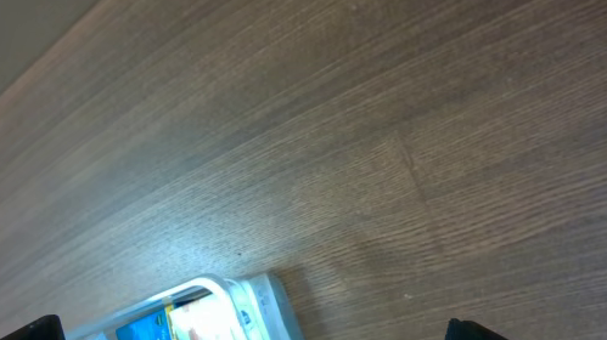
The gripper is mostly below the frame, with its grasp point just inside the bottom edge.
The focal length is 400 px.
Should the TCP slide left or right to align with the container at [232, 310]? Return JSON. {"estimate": "left"}
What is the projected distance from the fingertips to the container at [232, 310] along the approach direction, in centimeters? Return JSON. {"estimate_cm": 15.5}
